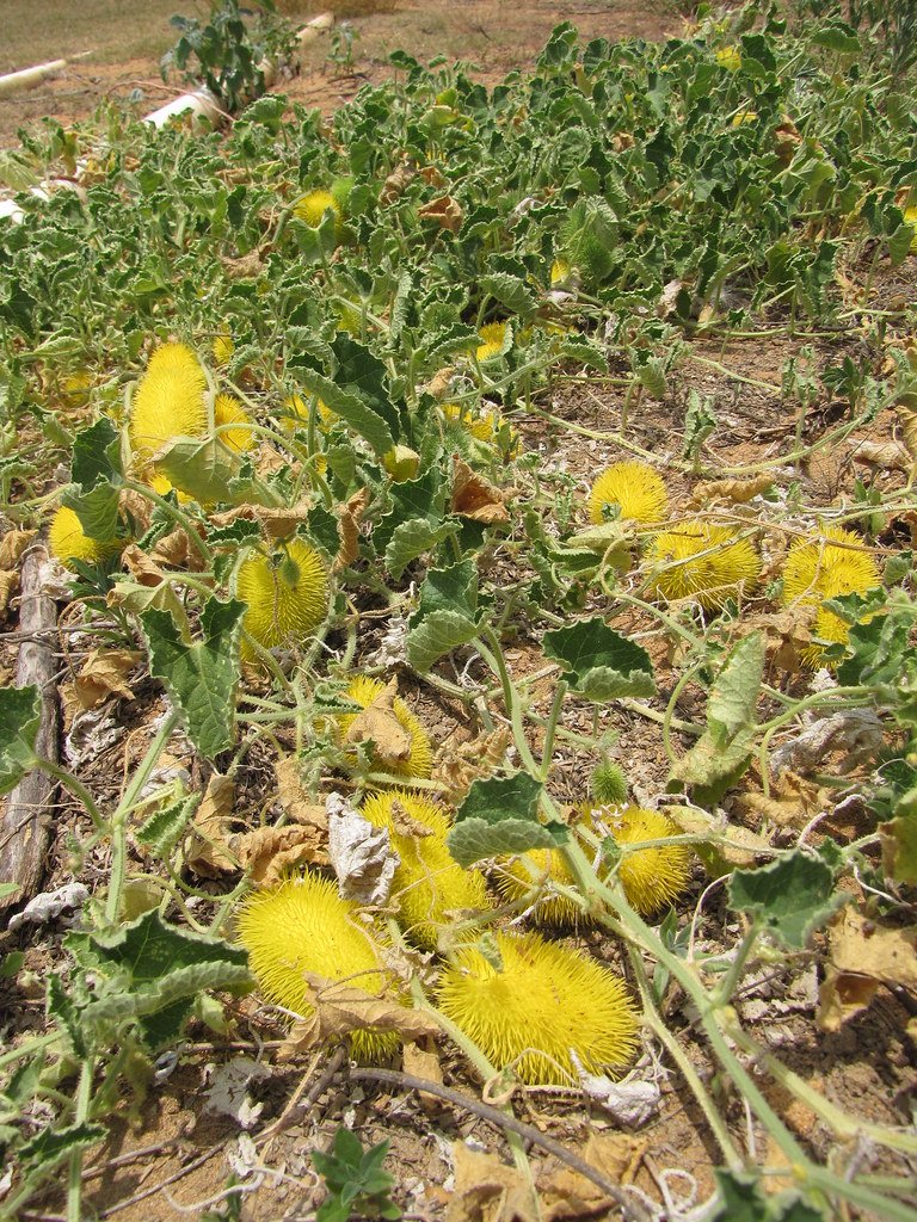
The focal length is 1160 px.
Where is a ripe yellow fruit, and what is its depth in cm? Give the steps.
Pixel: (541, 1010)
Opposite edges: (441, 977), (635, 1041)
Apparent size = √((635 − 441)² + (1041 − 977)²) = 204 px
Physical size ≈ 8.5 cm
Distance = focal length × physical size ÷ apparent size = 1160 × 8.5 ÷ 204 = 48.3 cm
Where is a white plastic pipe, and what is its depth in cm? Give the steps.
Pixel: (186, 106)
Opposite edges: (143, 116), (219, 104)
Apparent size = √((219 − 143)² + (116 − 104)²) = 77 px
Physical size ≈ 11.5 cm
Distance = focal length × physical size ÷ apparent size = 1160 × 11.5 ÷ 77 = 173.2 cm
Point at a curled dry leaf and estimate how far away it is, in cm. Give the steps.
Pixel: (351, 1016)
Opposite edges: (294, 1024), (430, 1018)
Apparent size = √((430 − 294)² + (1024 − 1018)²) = 136 px
Physical size ≈ 5.6 cm
Distance = focal length × physical size ÷ apparent size = 1160 × 5.6 ÷ 136 = 47.8 cm
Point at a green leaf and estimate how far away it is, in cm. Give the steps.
Pixel: (726, 724)
Opposite edges: (700, 804), (757, 633)
Apparent size = √((757 − 700)² + (804 − 633)²) = 180 px
Physical size ≈ 8.4 cm
Distance = focal length × physical size ÷ apparent size = 1160 × 8.4 ÷ 180 = 54.1 cm
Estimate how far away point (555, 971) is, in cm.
48.3
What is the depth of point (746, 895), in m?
0.42
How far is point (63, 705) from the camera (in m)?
0.70
